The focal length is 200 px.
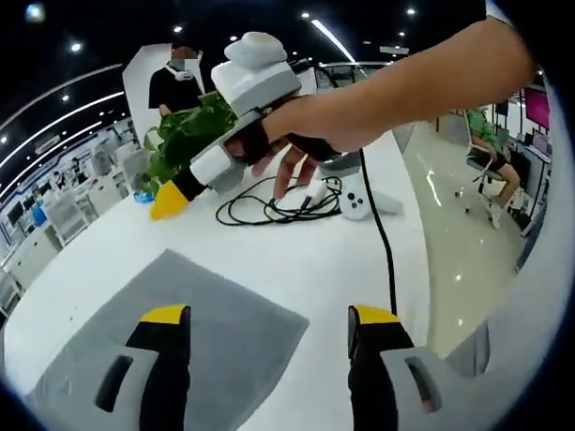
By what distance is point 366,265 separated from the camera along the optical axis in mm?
288

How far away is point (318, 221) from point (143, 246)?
0.434 meters

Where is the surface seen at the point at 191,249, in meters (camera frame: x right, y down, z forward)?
(-0.199, 0.071, 0.377)

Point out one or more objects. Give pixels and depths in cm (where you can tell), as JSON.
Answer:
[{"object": "white controller", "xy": [359, 203], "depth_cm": 37.4}, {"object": "leafy plant", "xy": [186, 135], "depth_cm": 41.0}, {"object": "gray towel", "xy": [230, 332], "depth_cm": 22.1}, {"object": "white desk", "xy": [294, 247], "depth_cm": 34.7}, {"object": "black cable", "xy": [275, 203]}]

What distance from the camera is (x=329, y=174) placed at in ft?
1.794

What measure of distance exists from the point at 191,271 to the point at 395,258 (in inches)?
13.96

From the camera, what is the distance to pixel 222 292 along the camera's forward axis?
279 mm

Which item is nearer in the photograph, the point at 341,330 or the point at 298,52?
the point at 341,330

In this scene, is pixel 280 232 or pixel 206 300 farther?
pixel 280 232

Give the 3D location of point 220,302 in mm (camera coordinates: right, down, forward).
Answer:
(-98, 129, 263)

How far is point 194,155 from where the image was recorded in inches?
17.19

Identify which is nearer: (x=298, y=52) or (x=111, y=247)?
(x=111, y=247)

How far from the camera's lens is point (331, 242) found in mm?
345

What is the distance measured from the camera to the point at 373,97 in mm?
123

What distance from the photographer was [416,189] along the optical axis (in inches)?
84.75

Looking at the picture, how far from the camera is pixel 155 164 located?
44.8cm

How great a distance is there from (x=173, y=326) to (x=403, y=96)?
213 millimetres

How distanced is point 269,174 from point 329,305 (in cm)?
49.6
